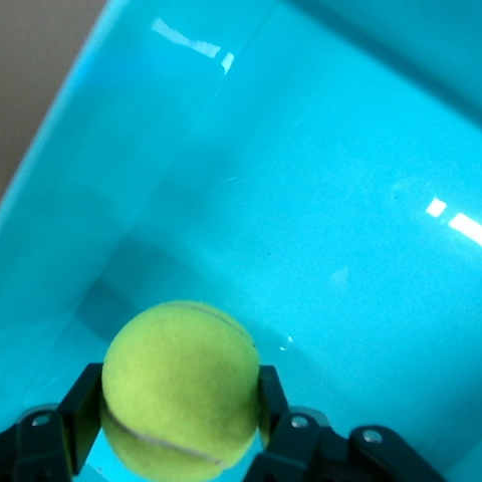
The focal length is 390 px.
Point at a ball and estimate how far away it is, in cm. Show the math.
Position in the image: (181, 387)
Endpoints: (101, 391), (257, 391)
Size in the image = 257 − 101 = 156 px
Physical size ≈ 5.5 cm
Distance = focal length × physical size ÷ size in the image = 390 × 5.5 ÷ 156 = 13.8 cm
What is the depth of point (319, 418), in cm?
19.5
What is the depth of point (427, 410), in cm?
21.2
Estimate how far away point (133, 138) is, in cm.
21.3
